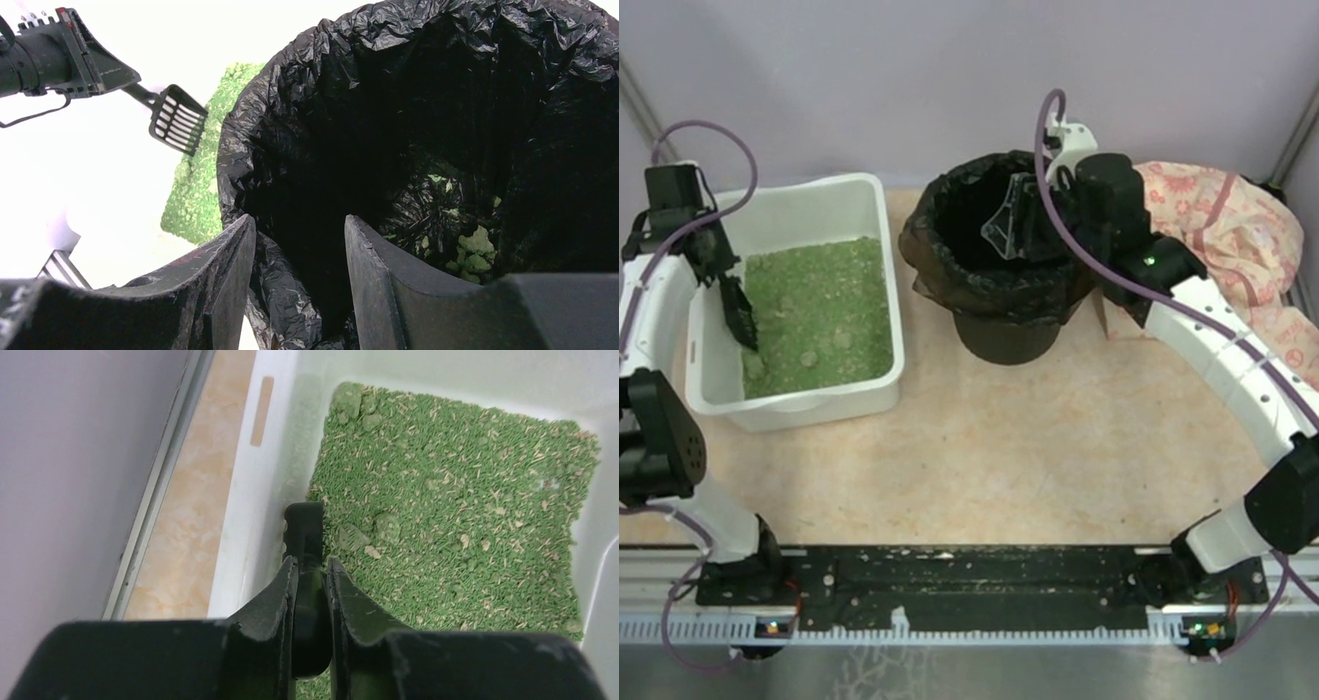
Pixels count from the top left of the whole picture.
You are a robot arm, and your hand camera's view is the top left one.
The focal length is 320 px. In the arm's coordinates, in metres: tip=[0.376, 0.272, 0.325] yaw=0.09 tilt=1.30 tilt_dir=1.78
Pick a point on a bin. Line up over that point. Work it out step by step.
Bin: at (437, 72)
Going straight down, the gripper lands at: (390, 277)
Gap right in the image ≈ 0.078 m
Gap up in the image ≈ 0.135 m
Image right, in the arm's axes = (cos(yaw), sin(yaw)) = (cos(0.09), sin(0.09)) = (0.996, 0.090)
Image up, in the arm's axes = (-sin(yaw), cos(yaw)) = (-0.090, 0.996)
Move = gap right × image right + gap up × image up = 0.078 × (0.996, 0.090) + 0.135 × (-0.090, 0.996) = (0.066, 0.141) m
New position = tip + move = (0.376, 0.272) + (0.066, 0.141) = (0.442, 0.413) m
Length of the move = √(0.066² + 0.141²) = 0.156 m
Lined up already (within 0.02 m)? 0.156 ≥ 0.02, so no
